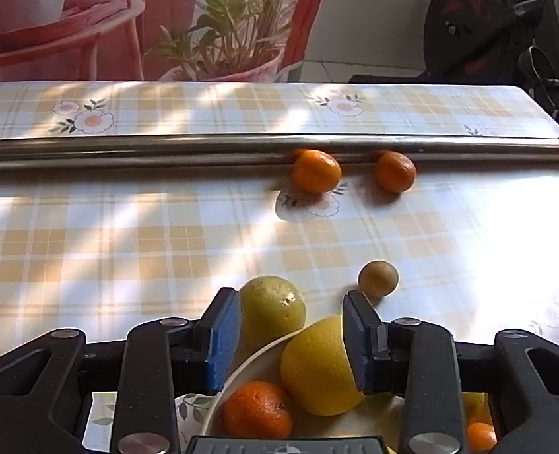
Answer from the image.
Q1. Measure how far the big yellow citrus near (317,367) and the worktop near (33,239) are from each other. I need it in inches. Digits only.
A1. 8.8

Q2. What's the camera's distance to the worktop near (33,239), in inches? Digits only.
A2. 13.1

Q3. Please compute the straight-line distance between the spot at (519,297) and the spot at (100,420). I need it in inches. Digits only.
A3. 12.7

Q4. Guess how far the big yellow citrus near (317,367) is from the lens. I need it in inches. Digits only.
A4. 9.9

Q5. how much further back is the spot at (63,41) compared to the spot at (100,420)
I need it in inches. Digits only.
A5. 15.8

Q6. Say whether the spot at (519,297) is located less than 10 in from the camera that shot this.
A6. no

Q7. In this picture, how far from the camera is the spot at (532,251), in inches? Digits only.
A7. 16.3

Q8. Please verify whether the lens is less than 24 in from the spot at (142,149).
A8. yes

